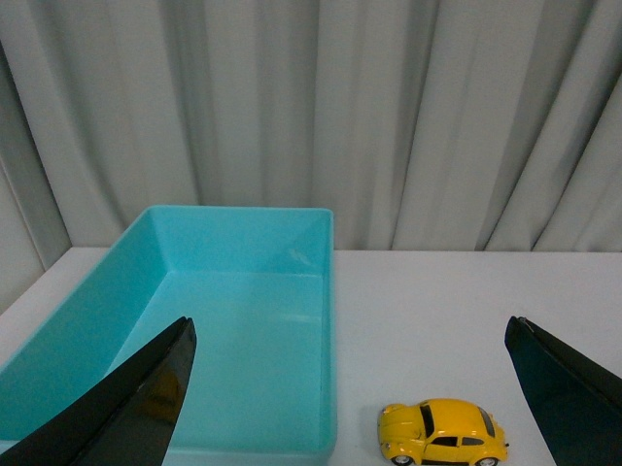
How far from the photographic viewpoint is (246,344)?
0.43m

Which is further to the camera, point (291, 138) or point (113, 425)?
point (291, 138)

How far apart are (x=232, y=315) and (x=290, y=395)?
0.14m

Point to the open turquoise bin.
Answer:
(244, 238)

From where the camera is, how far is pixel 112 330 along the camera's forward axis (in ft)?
1.33

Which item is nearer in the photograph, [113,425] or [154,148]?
[113,425]

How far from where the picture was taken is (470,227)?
585 mm

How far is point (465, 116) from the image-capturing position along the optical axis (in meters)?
0.48

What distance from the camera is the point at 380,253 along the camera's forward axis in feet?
2.00

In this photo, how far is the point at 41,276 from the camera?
547 millimetres

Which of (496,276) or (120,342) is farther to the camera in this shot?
(496,276)

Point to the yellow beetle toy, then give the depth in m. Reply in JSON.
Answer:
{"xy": [442, 433], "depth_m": 0.305}

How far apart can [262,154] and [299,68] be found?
0.387 ft

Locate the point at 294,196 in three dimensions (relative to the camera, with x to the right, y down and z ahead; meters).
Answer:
(-0.023, -0.060, 0.557)

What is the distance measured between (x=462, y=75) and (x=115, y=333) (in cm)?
48.4

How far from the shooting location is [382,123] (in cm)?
49.2

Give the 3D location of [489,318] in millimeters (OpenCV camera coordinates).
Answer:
(224, 101, 483)

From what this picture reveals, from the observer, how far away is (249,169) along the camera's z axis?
1.724 ft

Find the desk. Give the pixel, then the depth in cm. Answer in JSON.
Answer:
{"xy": [466, 302], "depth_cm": 51.0}

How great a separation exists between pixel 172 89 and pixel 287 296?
287 millimetres
